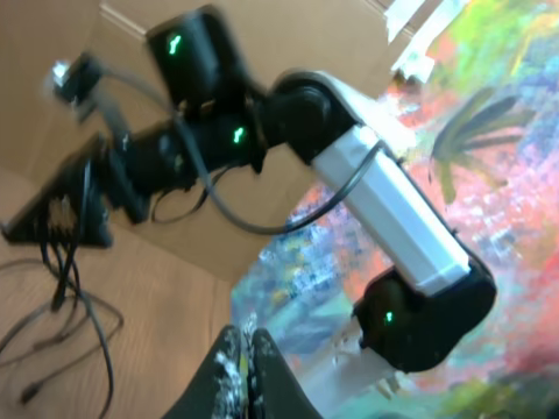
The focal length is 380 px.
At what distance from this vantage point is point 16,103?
2.569ft

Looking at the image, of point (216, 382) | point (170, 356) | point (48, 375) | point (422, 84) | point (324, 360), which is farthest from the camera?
point (422, 84)

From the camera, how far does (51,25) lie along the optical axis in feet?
2.399

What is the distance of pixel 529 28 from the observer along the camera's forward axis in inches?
34.09

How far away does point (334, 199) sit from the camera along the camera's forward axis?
0.338 m

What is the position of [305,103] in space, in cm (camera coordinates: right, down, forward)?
(2.0, -8.2, 29.5)

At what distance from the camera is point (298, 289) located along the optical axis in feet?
3.584

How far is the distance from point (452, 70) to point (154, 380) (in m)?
0.895

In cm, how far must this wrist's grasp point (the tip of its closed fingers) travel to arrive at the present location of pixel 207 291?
88.3

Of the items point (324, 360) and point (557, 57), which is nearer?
point (324, 360)

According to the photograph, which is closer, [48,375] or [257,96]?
[257,96]

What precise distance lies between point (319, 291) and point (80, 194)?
3.004ft

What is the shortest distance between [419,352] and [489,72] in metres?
0.766

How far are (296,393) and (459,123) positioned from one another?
3.299 ft

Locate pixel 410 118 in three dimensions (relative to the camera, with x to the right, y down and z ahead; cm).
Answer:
(30.7, -21.6, 91.9)

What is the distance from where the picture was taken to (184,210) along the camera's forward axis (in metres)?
0.933

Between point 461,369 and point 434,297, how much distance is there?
1148 mm

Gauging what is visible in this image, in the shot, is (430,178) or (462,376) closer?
(430,178)

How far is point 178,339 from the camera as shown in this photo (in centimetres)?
75.1

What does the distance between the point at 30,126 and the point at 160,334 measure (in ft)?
1.802

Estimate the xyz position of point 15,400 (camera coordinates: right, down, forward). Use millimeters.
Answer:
(-353, 257, 475)

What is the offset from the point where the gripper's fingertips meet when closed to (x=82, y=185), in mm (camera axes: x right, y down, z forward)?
(-131, -51, 162)

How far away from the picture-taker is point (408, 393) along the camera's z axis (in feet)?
4.362

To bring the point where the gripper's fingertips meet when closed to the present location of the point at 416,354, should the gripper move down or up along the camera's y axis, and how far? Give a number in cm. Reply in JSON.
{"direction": "down", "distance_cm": 10.9}

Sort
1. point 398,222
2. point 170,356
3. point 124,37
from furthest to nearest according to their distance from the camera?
point 124,37, point 170,356, point 398,222

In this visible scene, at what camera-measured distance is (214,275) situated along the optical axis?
102.0 cm

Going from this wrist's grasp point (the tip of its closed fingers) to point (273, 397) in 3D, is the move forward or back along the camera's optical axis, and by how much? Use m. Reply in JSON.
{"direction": "back", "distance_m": 0.035}
